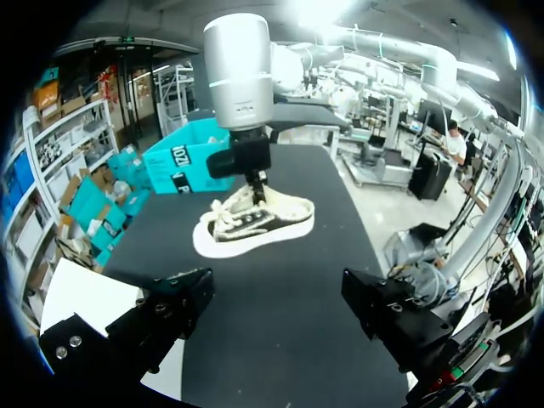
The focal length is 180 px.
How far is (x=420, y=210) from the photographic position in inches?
61.48

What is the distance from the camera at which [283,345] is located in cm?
22.3

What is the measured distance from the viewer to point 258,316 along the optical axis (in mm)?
262

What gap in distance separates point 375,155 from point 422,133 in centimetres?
77.2

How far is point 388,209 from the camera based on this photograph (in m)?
1.57

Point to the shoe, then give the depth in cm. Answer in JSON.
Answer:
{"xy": [256, 223], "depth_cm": 33.2}

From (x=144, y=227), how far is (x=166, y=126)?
4054mm

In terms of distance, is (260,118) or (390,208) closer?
(260,118)

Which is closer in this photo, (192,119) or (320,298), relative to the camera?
(320,298)

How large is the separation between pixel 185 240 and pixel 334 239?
34.9 centimetres

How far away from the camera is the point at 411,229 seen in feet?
2.92

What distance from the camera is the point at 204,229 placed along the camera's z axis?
361 millimetres

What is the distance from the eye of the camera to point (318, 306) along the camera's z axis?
0.27 meters

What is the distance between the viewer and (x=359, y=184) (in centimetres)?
184.1

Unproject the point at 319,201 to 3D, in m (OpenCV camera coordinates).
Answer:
(0.117, -0.021, 0.494)

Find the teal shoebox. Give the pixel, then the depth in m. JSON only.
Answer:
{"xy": [183, 156], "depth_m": 0.450}

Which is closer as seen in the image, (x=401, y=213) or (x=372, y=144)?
(x=401, y=213)

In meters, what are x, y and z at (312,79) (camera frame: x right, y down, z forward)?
(0.305, -1.133, 1.249)

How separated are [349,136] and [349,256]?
313.4 centimetres
